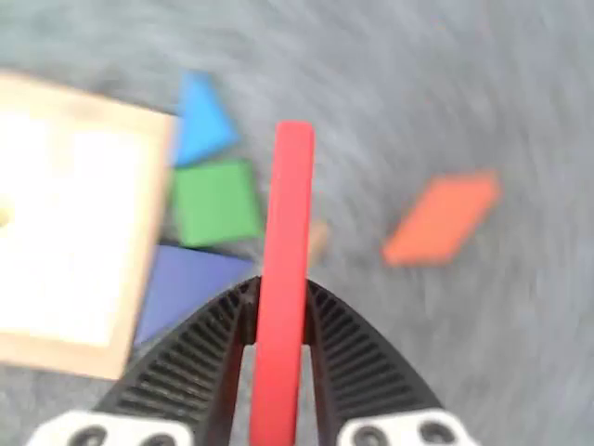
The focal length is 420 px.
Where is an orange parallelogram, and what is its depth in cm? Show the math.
Location: (442, 216)
Edge pixels: (407, 265), (478, 172)
Size in the image = sqrt((478 - 407)**2 + (265 - 172)**2) = 117 px
True size ~ 6.4 cm
Depth = focal length * true size / size in the image = 420 * 6.4 / 117 = 23.0 cm
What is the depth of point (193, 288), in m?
0.199
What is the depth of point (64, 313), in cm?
18.9
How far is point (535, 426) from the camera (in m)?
0.244
